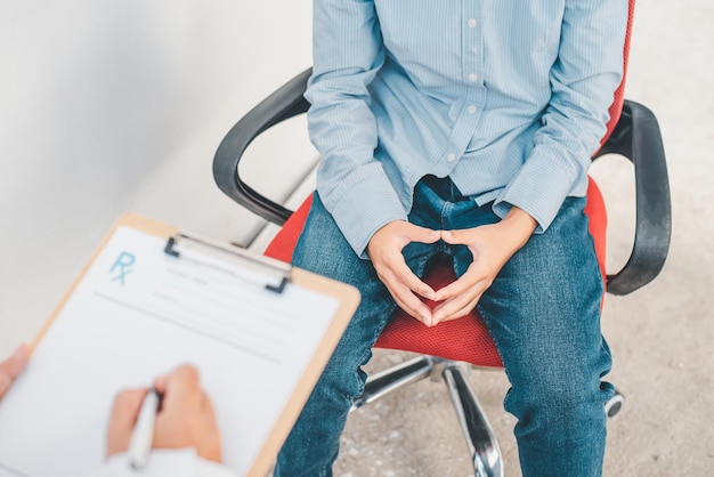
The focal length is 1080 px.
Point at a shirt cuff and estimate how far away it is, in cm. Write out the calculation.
Location: (542, 187)
Opposite edges: (499, 216), (577, 166)
Size in pixels = sqrt((577 - 499)^2 + (216 - 166)^2) = 93 px
Actual size ≈ 12.3 cm
Distance from the camera = focal length * actual size / size in pixels = 1080 * 12.3 / 93 = 142.8 cm
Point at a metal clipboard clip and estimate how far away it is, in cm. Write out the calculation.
Location: (230, 260)
Opposite edges: (168, 241), (289, 279)
Size in pixels = sqrt((289 - 168)^2 + (279 - 241)^2) = 127 px
Actual size ≈ 12.5 cm
Distance from the camera = focal length * actual size / size in pixels = 1080 * 12.5 / 127 = 106.3 cm
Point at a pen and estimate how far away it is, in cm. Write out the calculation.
Location: (144, 430)
Opposite edges: (135, 468), (153, 388)
Size in pixels = sqrt((153 - 135)^2 + (468 - 388)^2) = 82 px
Actual size ≈ 7.3 cm
Distance from the camera = focal length * actual size / size in pixels = 1080 * 7.3 / 82 = 96.1 cm
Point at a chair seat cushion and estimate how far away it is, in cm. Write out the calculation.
Location: (451, 332)
Opposite edges: (268, 255), (603, 275)
Size in pixels = sqrt((603 - 268)^2 + (275 - 255)^2) = 336 px
Actual size ≈ 44.4 cm
Distance from the camera = focal length * actual size / size in pixels = 1080 * 44.4 / 336 = 142.7 cm
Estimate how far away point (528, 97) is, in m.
1.470
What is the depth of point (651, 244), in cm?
136.4
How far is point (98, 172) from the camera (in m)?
1.571
